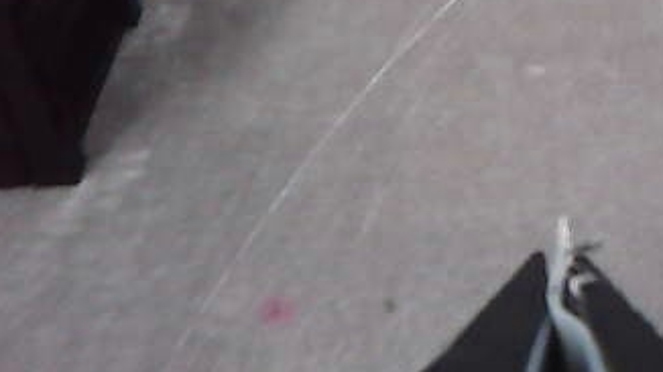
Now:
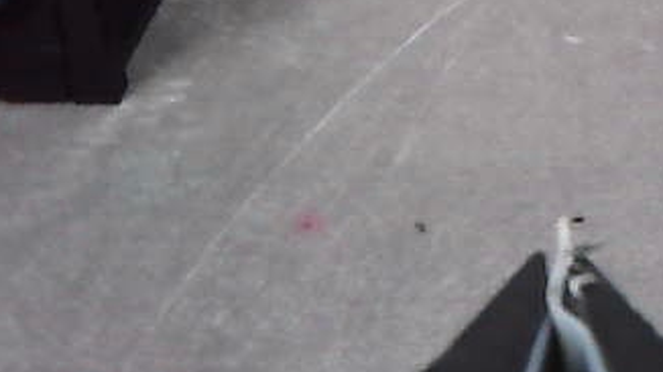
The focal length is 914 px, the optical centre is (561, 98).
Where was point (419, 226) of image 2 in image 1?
[388, 305]
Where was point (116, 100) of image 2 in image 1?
[75, 180]
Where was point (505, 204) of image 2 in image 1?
[473, 271]
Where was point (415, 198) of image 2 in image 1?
[383, 272]
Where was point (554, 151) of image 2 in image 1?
[520, 205]
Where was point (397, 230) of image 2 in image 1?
[366, 311]
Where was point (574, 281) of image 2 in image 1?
on the gripper
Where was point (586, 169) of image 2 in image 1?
[553, 224]
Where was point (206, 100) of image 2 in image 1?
[166, 173]
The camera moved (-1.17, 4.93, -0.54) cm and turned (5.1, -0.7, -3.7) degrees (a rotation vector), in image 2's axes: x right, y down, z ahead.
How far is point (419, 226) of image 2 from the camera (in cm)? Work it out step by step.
In image 1: (388, 305)
Lens distortion: small
Corrected for the turn = (388, 305) rotated by (-5.1, 0.7, 3.7) degrees = (380, 380)
Shift in y = 380 - 226 = 154 px
Pixels from centre = 380 - 98 = 282 px
Depth = (focal length × move down - pixels from centre × move ahead) / shift = (914 × 4.93 - 282 × (-0.54)) / 154 = (4506.02 - (-152.28)) / 154 = 4658.3 / 154 = 30.2 cm
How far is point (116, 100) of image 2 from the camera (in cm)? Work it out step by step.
In image 1: (75, 180)
Lens distortion: small
Corrected for the turn = (75, 180) rotated by (-5.1, 0.7, 3.7) degrees = (77, 231)
Shift in y = 231 - 100 = 131 px
Pixels from centre = 231 - 98 = 133 px
Depth = (focal length × move down - pixels from centre × move ahead) / shift = (914 × 4.93 - 133 × (-0.54)) / 131 = (4506.02 - (-71.82)) / 131 = 4577.84 / 131 = 34.9 cm
